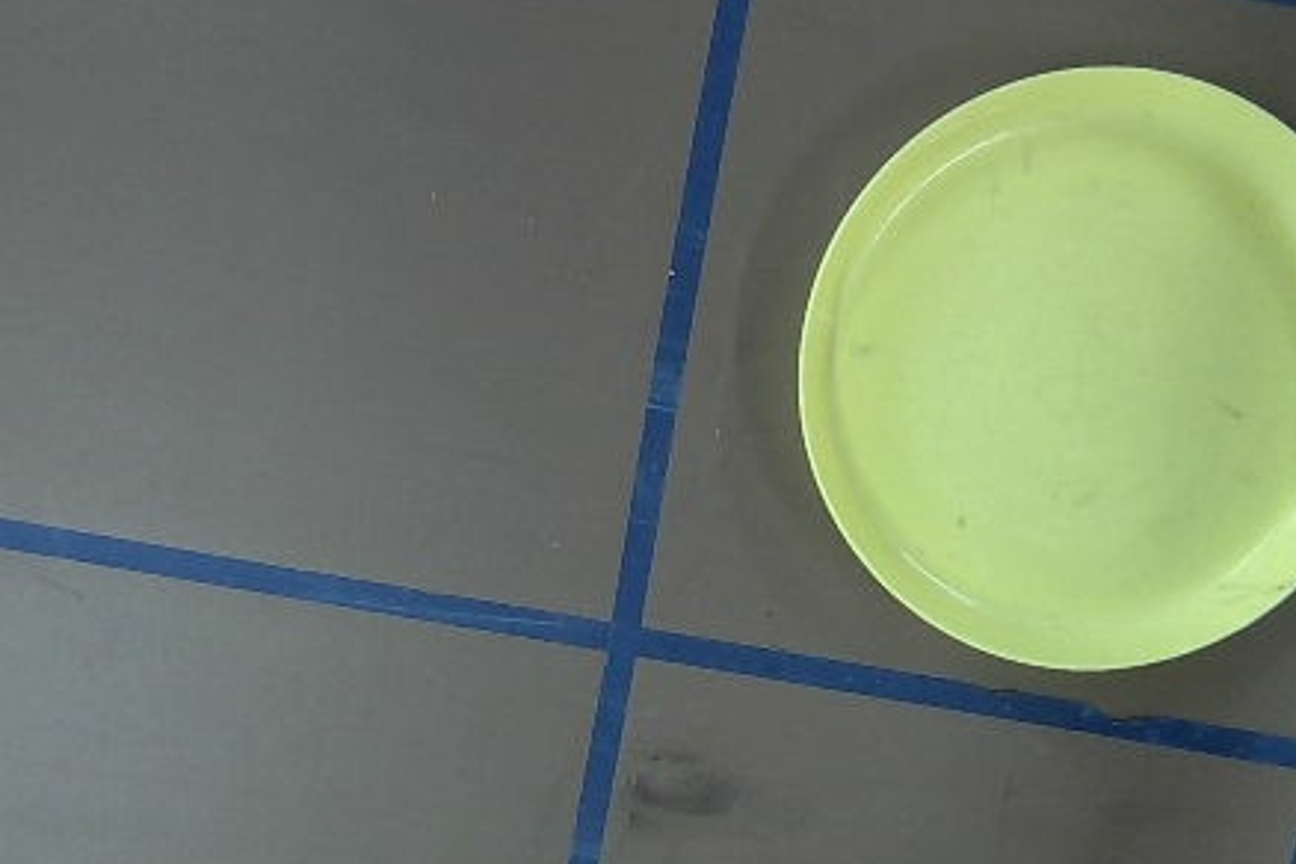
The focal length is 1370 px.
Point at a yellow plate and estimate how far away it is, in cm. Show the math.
Pixel: (1099, 347)
Endpoints: (1097, 69), (1097, 667)
Apparent size = 667 − 69 = 598 px
True size ≈ 18.4 cm
Depth = focal length × true size / apparent size = 1370 × 18.4 / 598 = 42.2 cm
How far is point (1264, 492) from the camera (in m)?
0.434
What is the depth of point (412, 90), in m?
0.428
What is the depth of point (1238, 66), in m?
0.424
